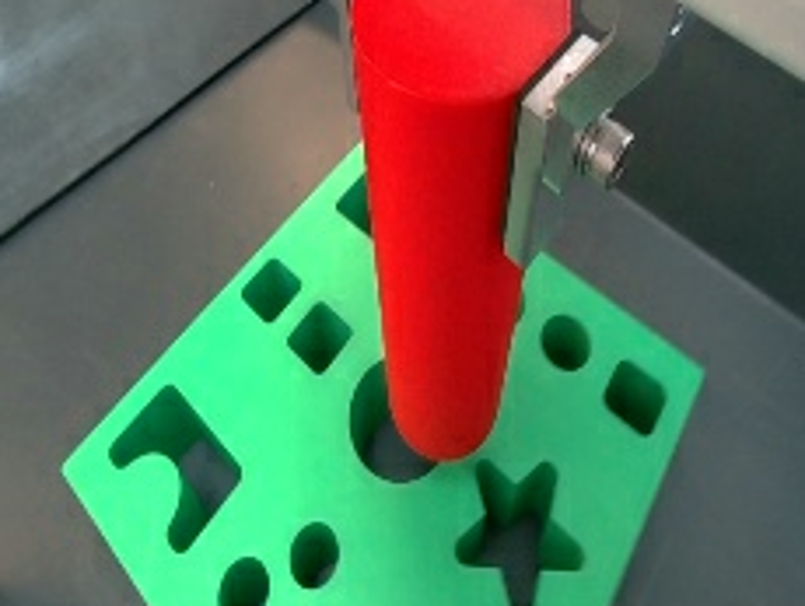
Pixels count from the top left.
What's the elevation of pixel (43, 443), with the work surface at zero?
0.0 cm.
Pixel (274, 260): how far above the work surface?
4.6 cm.
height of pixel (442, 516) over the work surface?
4.9 cm.
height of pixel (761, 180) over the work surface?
5.4 cm.
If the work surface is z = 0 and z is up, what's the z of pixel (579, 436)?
4.9 cm.
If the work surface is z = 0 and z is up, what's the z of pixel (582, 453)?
4.9 cm.
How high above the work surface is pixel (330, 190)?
4.7 cm.
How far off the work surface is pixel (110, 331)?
0.0 cm.
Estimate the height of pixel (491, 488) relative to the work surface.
3.0 cm.
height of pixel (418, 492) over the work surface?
4.9 cm.
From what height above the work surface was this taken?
29.6 cm.
